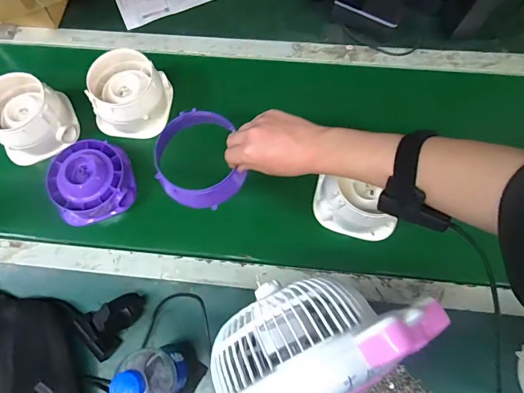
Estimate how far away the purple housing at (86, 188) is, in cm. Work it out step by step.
Endpoints: (45, 183), (136, 183)
Physical span ≈ 15.9 cm
Span in the image = 136 − 45 = 91 px
Focal length ≈ 380 px
Distance = focal length × physical span ÷ span in the image = 380 × 15.9 ÷ 91 = 66.4 cm
